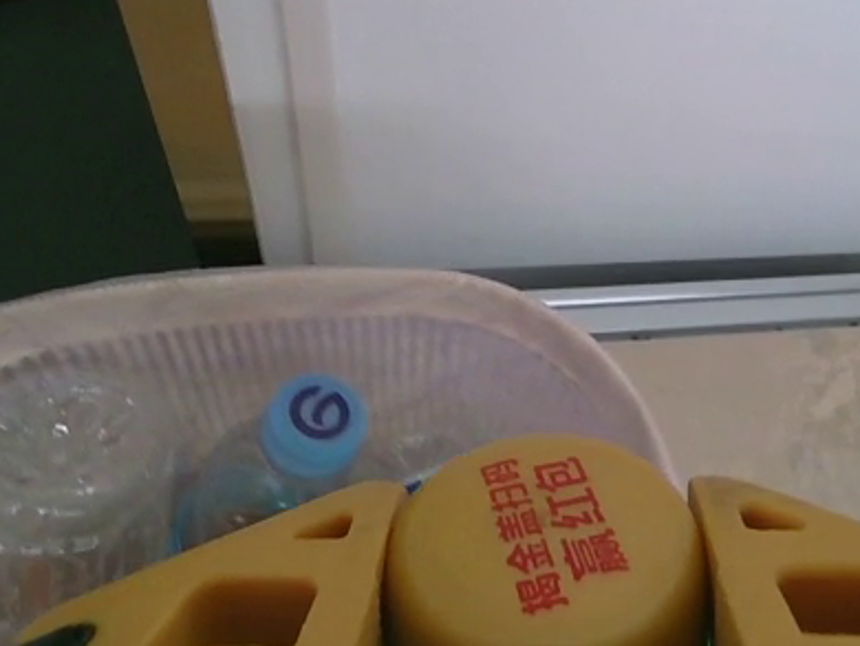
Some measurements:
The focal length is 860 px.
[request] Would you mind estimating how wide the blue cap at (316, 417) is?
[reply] 1.3 inches
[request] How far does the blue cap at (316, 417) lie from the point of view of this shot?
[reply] 10.9 inches
